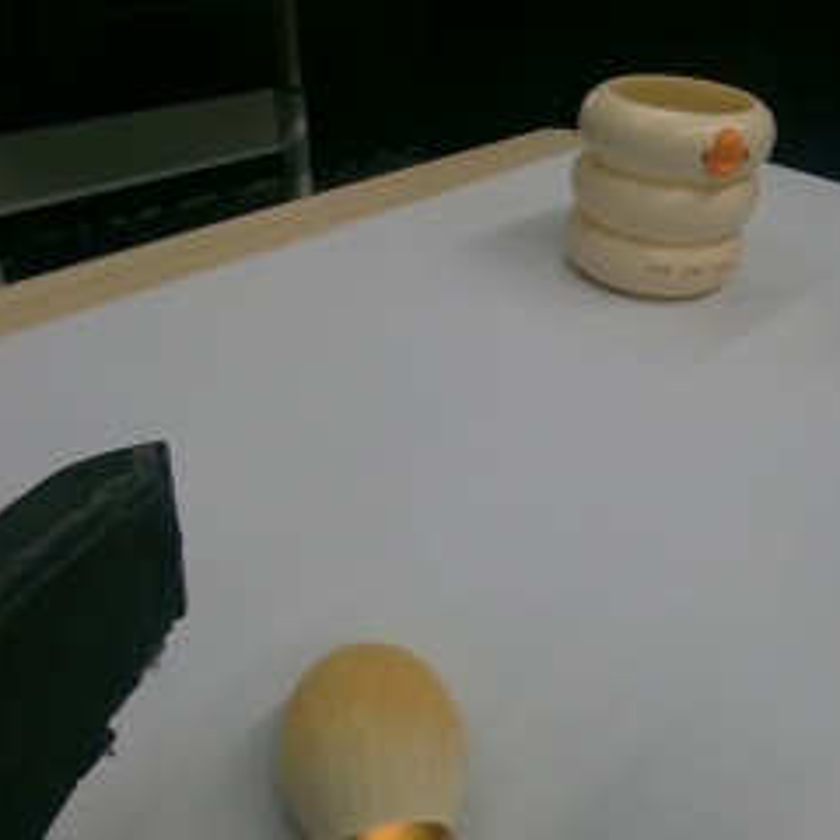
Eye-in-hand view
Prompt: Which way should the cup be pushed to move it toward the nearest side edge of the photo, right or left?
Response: right

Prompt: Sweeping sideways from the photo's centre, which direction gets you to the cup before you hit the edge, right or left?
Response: right

